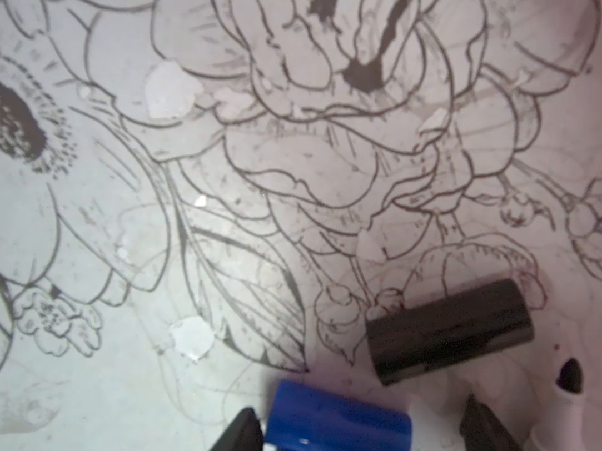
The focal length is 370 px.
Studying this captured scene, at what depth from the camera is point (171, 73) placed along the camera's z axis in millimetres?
88

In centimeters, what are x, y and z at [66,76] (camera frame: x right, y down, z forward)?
(-5.2, -3.2, 9.4)

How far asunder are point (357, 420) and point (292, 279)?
35 millimetres

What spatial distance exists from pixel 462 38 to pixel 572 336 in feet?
0.224

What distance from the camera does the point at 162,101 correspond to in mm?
90

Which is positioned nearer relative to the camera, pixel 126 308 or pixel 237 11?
pixel 237 11

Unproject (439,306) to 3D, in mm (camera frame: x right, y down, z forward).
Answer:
(31, 17, 79)

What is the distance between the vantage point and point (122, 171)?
0.318ft

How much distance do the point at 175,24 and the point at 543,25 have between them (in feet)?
0.250

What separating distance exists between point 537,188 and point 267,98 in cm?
6.2

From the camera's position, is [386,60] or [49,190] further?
[49,190]

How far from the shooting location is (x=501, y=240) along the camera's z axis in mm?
79

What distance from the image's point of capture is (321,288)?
0.303 feet

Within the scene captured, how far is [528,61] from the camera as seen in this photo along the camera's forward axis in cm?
6.9

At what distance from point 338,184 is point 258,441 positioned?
0.064m

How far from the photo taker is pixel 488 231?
0.259 ft

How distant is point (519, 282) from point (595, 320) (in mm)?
20

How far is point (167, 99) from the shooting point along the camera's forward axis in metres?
0.090

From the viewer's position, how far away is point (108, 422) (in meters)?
0.118

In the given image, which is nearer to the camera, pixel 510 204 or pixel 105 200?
pixel 510 204

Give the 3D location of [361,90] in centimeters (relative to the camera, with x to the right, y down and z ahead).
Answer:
(1.3, -2.7, 7.9)
